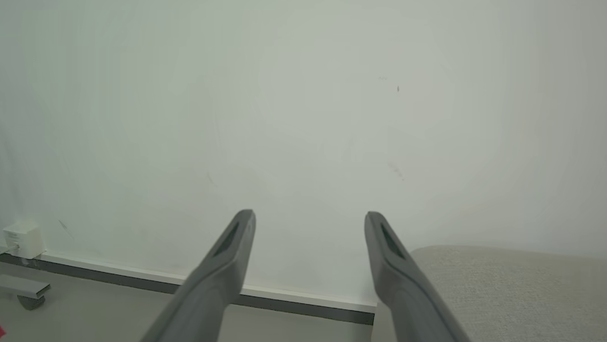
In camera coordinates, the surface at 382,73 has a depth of fifty-five centimetres.
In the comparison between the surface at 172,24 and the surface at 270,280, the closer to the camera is the surface at 172,24.
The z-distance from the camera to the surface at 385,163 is fifty-nine centimetres.
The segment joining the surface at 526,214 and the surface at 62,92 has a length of one hundred ten centimetres.
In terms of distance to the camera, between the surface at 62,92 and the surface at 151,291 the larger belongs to the surface at 151,291.
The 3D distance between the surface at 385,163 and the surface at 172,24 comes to fifty-two centimetres.
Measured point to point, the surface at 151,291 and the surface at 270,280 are thirty-seven centimetres apart.
